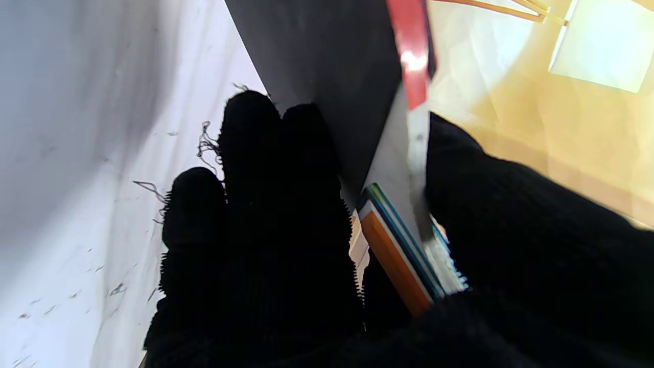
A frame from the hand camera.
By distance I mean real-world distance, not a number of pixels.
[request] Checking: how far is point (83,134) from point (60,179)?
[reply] about 0.028 metres
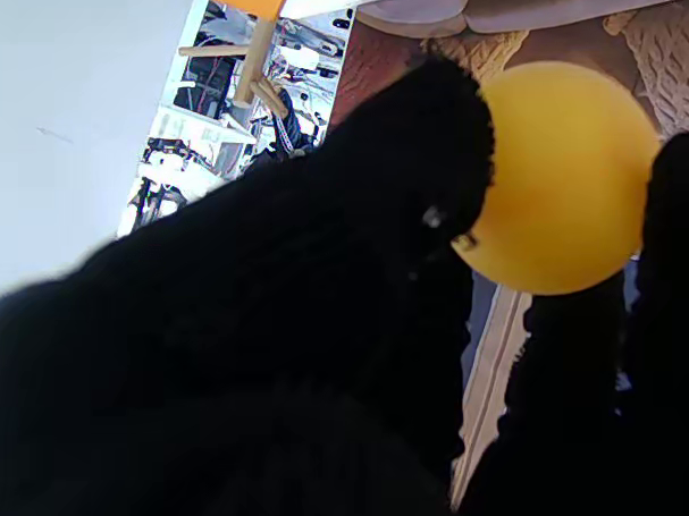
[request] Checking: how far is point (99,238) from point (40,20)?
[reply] about 0.375 metres
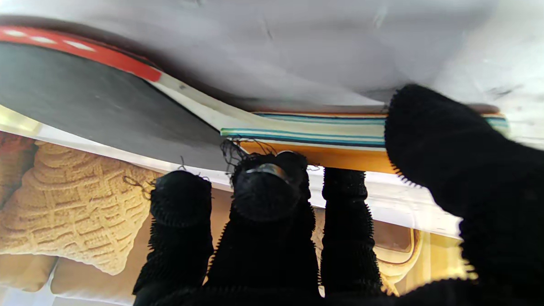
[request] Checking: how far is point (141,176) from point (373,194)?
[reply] about 0.387 metres
